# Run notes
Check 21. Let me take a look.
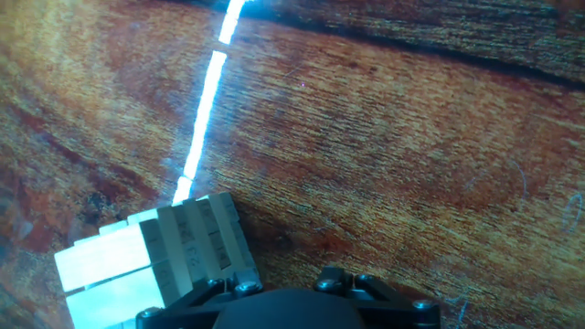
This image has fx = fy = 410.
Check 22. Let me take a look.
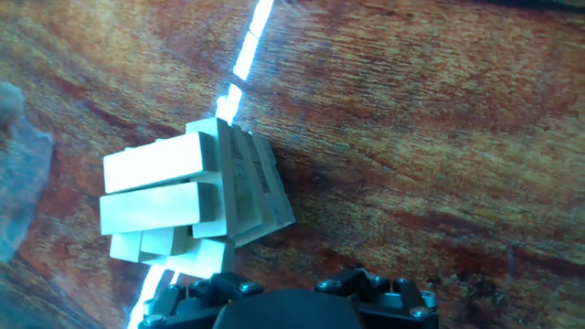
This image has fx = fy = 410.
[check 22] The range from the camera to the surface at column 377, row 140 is 31.5 cm.
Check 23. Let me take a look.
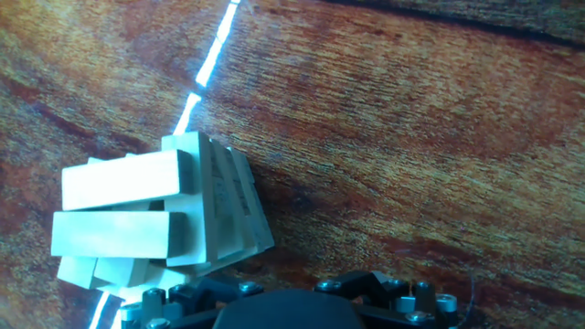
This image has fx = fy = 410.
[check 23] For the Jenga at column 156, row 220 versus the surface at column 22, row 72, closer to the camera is the Jenga at column 156, row 220.
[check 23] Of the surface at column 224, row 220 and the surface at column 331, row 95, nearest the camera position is the surface at column 224, row 220.
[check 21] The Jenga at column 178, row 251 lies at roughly 25.9 cm from the camera.
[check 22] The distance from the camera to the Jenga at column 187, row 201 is 25.1 cm.
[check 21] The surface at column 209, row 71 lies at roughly 33.6 cm from the camera.
